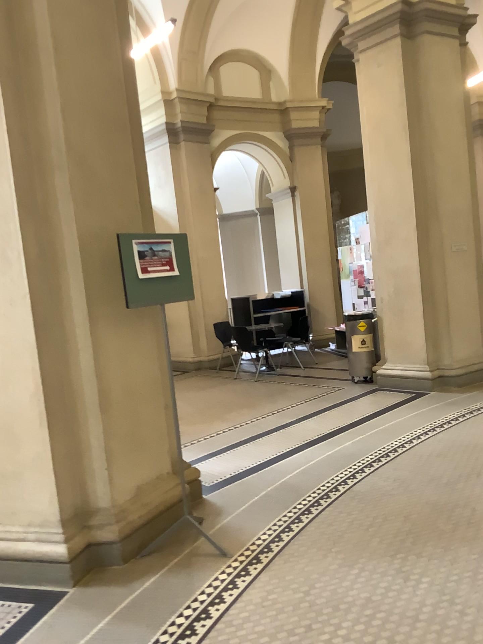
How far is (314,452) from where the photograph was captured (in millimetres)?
4387

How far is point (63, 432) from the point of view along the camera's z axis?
9.70 feet

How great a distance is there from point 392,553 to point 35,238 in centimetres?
250

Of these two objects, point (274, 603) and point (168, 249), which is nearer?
point (274, 603)

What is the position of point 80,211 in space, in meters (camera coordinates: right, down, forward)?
(-0.90, -0.61, 2.96)

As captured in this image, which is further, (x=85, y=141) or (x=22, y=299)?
(x=85, y=141)

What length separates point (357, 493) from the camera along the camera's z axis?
139 inches

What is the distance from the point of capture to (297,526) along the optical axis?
3.16 metres

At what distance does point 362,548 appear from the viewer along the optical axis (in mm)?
2828

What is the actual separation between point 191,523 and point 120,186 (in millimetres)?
2129

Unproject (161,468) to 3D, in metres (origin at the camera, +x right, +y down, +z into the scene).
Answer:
(-0.50, 0.91, 3.27)

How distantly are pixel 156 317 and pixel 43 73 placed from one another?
1488 millimetres

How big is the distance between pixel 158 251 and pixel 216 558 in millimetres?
1713

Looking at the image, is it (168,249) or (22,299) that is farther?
(168,249)

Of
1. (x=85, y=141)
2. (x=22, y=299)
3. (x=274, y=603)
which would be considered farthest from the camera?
(x=85, y=141)

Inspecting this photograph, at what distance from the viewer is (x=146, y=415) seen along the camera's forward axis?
129 inches

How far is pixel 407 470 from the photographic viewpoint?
3.80 m

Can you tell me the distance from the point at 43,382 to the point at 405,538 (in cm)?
212

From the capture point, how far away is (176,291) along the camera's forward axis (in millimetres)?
3094

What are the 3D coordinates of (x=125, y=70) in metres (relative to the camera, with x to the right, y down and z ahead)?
(-0.77, -1.64, 3.50)

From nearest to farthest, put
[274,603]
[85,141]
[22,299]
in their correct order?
[274,603] → [22,299] → [85,141]

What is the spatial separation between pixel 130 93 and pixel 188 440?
9.89 ft

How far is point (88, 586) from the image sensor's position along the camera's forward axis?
9.07 ft
